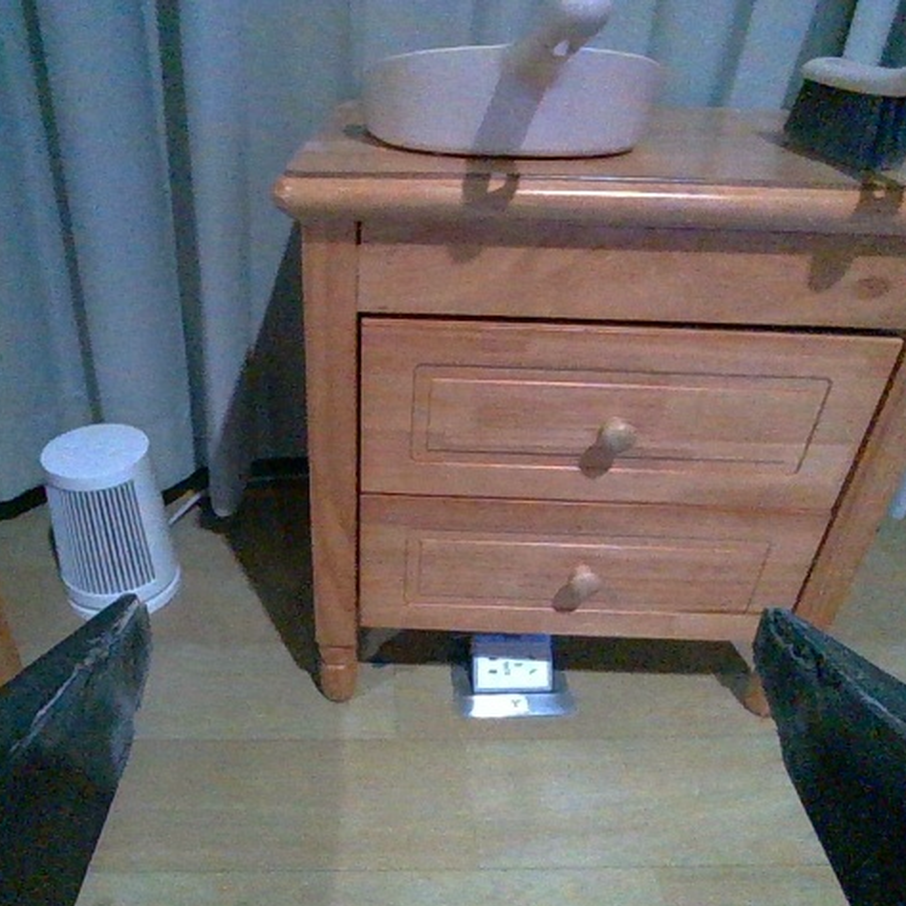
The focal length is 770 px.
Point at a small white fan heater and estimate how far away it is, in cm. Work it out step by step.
Pixel: (107, 513)
Endpoints: (54, 533), (162, 509)
Apparent size = sqrt((162 - 54)^2 + (533 - 509)^2) = 111 px
Actual size ≈ 11.4 cm
Depth = focal length * actual size / apparent size = 770 * 11.4 / 111 = 79.1 cm
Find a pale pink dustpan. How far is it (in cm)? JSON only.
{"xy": [513, 96], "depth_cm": 49.1}
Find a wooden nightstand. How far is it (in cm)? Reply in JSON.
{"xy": [616, 411], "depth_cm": 55.6}
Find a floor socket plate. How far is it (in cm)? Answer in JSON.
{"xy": [513, 675], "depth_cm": 73.1}
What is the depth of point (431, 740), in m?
0.702
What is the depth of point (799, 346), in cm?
52.7
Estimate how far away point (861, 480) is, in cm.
57.2
